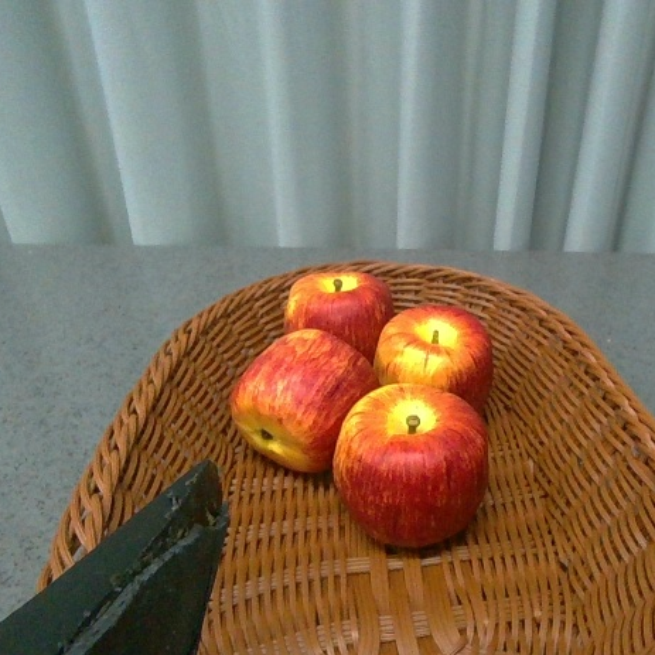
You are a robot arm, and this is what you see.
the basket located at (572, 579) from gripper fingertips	6.7 inches
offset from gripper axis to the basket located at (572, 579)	2.5 inches to the right, 5.4 inches down
